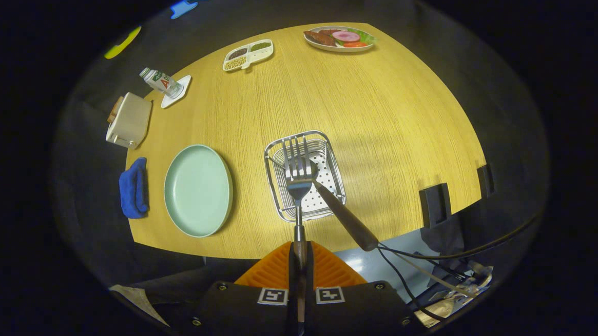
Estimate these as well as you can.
**depth of the point at (264, 203)
Answer in millimetres.**
283

**How far is the point at (192, 119) from where the picture was taken, in millimetres?**
363

**Tell me if the plate at (197, 190) is farther away than the point at (425, 178).**
yes

**i need the depth for the point at (294, 113)
Answer in millimetres.**
311

**From the camera's viewpoint, is the point at (284, 130) closer in than the point at (199, 69)?**
yes

